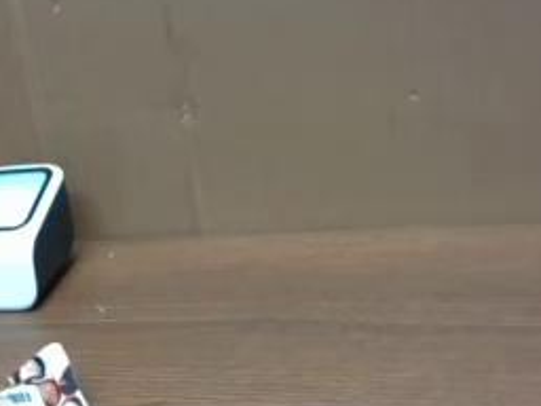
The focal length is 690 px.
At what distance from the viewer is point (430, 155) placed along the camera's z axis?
0.600 meters

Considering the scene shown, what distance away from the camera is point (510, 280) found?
0.524 m

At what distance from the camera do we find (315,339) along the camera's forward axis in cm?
46.9

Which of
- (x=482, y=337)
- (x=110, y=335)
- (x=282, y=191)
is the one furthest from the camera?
(x=282, y=191)

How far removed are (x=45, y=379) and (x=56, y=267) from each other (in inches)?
8.25

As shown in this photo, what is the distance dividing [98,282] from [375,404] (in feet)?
0.910

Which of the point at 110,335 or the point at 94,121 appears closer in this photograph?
the point at 110,335

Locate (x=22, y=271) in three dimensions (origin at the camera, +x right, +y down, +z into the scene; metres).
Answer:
(-0.199, 0.055, 0.525)

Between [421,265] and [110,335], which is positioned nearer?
[110,335]

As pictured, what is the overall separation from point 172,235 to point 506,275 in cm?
29.6

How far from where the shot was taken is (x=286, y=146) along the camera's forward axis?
61.3cm

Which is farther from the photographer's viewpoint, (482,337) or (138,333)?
(138,333)

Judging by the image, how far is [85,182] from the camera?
652mm

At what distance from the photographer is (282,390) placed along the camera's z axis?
0.417m

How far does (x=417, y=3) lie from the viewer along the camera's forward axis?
56.0cm

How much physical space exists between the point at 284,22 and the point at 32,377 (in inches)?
13.66

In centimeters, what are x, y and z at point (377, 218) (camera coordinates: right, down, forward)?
(9.1, 1.5, 62.6)

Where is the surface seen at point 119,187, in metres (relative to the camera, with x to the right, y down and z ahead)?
(-0.145, -0.015, 0.648)

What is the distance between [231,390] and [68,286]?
21.8cm

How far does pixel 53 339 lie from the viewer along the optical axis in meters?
0.493

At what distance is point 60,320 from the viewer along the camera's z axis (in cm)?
51.7

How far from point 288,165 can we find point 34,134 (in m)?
0.243

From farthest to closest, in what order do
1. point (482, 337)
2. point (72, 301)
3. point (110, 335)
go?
point (72, 301) > point (110, 335) > point (482, 337)
